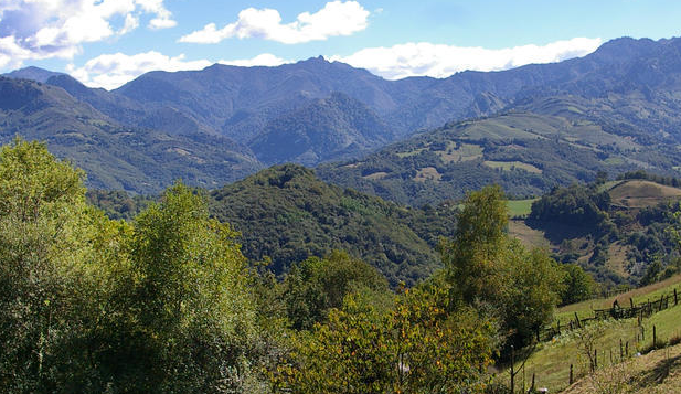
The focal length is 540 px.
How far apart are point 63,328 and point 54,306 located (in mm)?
1319

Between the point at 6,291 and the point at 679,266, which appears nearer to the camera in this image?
the point at 6,291

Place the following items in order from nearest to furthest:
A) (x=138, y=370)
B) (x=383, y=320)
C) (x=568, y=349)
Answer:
(x=383, y=320) → (x=138, y=370) → (x=568, y=349)

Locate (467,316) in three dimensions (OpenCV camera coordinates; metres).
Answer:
(7.90, 7.57, 33.96)

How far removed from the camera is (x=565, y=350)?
1472 inches

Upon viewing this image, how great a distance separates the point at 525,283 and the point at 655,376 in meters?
19.7

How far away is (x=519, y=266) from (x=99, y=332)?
3528cm

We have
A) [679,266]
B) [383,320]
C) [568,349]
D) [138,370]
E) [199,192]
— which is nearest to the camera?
[383,320]

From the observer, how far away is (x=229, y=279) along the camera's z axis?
2504 cm

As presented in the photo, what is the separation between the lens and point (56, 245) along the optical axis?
77.4ft

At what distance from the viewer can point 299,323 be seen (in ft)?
204

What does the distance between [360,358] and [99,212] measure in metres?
32.9

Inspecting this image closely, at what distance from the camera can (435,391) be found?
34.1 feet

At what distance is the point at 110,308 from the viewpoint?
73.7 feet

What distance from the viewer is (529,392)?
29881 millimetres

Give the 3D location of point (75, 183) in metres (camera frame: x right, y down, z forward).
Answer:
(-18.49, -0.87, 36.36)

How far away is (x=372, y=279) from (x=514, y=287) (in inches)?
1063

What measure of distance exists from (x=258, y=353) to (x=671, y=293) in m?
39.7

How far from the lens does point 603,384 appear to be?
70.2ft

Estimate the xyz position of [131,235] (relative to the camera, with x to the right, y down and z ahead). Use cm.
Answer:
(-1056, 199, 2637)

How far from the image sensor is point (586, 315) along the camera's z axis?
169ft

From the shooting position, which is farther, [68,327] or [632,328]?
[632,328]

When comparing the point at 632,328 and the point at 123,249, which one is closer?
the point at 123,249
